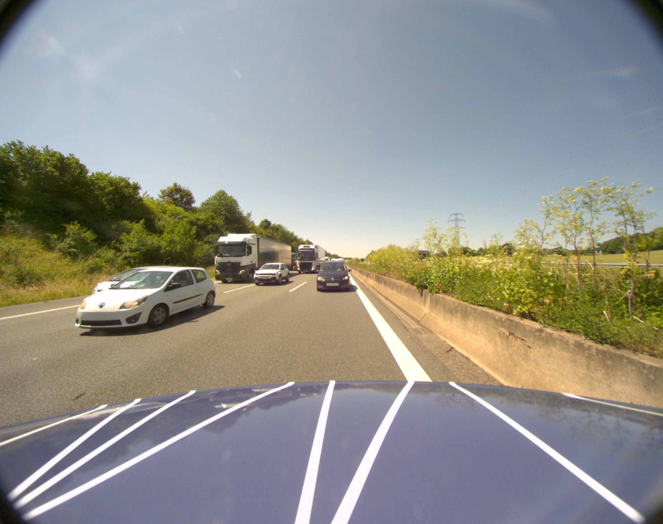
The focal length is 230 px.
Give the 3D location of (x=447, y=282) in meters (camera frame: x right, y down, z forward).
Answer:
(2.42, 0.37, 4.92)

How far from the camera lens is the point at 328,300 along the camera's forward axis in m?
10.2

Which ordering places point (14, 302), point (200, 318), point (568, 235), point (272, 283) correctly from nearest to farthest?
point (568, 235) < point (200, 318) < point (14, 302) < point (272, 283)

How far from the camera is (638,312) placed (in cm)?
264

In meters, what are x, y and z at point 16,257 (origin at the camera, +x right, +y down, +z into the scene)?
(-19.75, -0.42, 14.55)

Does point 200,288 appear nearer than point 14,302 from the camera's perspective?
Yes

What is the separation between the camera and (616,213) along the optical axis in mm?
2587

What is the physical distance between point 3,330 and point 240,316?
19.9ft

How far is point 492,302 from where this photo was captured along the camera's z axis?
3457mm

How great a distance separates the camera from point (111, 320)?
5.09 meters

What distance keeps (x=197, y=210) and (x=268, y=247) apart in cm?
2596

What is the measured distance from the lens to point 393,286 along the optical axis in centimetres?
920

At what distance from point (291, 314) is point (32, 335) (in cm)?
639

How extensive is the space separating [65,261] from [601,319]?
85.3 ft

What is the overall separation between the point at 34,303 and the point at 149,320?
32.7 feet

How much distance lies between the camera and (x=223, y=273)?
17519mm

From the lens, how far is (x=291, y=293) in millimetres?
12726

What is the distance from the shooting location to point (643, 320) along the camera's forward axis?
2.61 meters

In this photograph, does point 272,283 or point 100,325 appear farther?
point 272,283

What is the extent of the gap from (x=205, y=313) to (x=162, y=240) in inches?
946

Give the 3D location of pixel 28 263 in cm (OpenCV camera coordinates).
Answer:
(-1910, -4, 1462)

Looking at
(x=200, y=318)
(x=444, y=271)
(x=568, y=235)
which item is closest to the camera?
(x=568, y=235)

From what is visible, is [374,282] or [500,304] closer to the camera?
[500,304]
